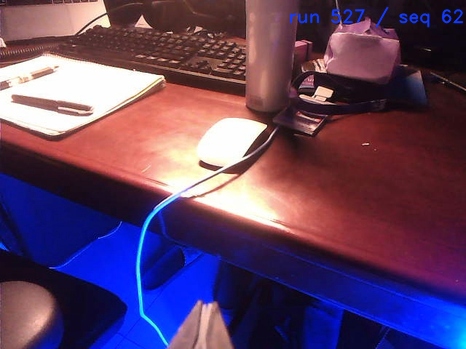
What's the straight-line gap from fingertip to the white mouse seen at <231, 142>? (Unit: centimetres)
29.5
